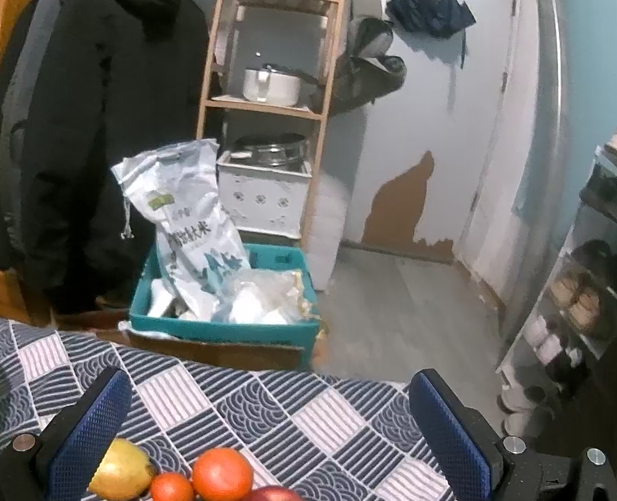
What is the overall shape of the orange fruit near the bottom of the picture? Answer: round, like a ball
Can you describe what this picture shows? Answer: Gripper fingers hover over a table with a blue and white patterned cloth and some fruit, with a basket of bags, a shelf of pots, hanging dark clothes, a door and a shoe rack behind.
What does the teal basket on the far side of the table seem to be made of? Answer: plastic
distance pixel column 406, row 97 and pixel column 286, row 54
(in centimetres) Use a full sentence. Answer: A string stretched from pixel column 406, row 97 to pixel column 286, row 54 would measure 74.1 centimetres.
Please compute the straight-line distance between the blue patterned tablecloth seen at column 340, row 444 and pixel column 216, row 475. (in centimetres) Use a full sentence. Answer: The segment joining the blue patterned tablecloth seen at column 340, row 444 and pixel column 216, row 475 has a length of 17.3 centimetres.
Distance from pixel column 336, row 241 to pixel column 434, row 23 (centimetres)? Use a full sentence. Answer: Pixel column 336, row 241 lies at a distance from pixel column 434, row 23 of about 105.7 centimetres.
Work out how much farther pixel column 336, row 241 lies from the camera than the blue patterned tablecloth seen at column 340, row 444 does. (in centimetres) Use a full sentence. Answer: The distance from the camera to pixel column 336, row 241 exceeds that to the blue patterned tablecloth seen at column 340, row 444 by 85.1 centimetres.
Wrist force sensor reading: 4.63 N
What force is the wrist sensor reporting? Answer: The wrist sensor is reporting 4.63 N.
